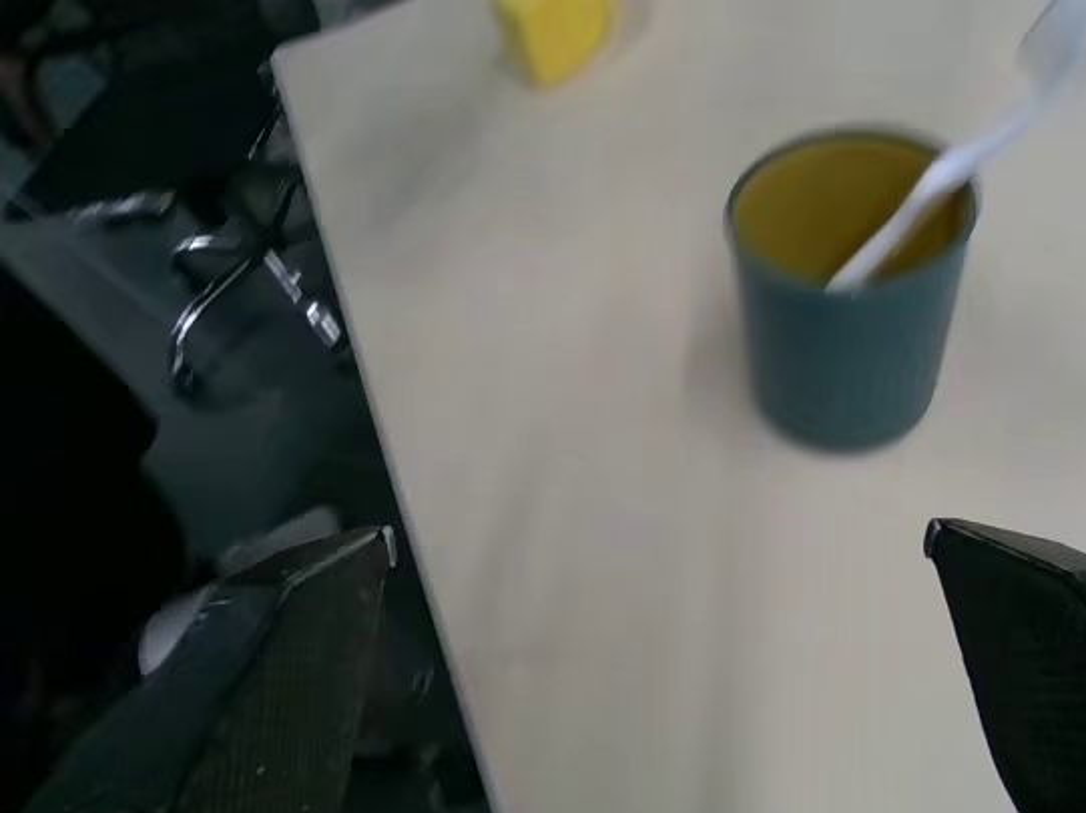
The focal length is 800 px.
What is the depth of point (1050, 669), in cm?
7.6
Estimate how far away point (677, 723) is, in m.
0.264
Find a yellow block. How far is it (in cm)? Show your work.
Location: (555, 39)
Endpoints: (506, 43), (603, 43)
Span in the image = 603 - 506 = 97 px
Actual span ≈ 6.0 cm
Depth = focal length × actual span / span in the image = 800 × 6.0 / 97 = 49.5 cm
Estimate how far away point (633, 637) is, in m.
0.285
